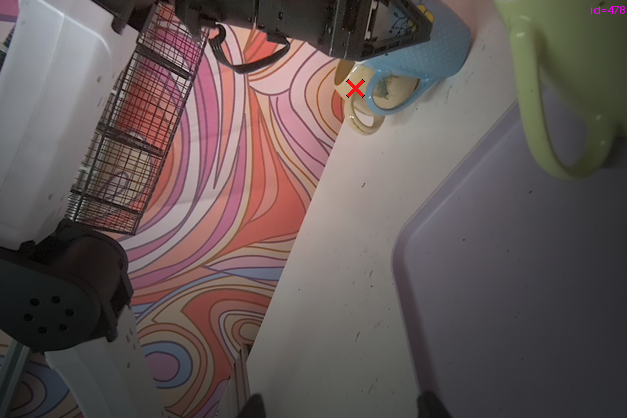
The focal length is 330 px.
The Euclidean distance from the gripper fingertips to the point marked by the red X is 0.37 meters.
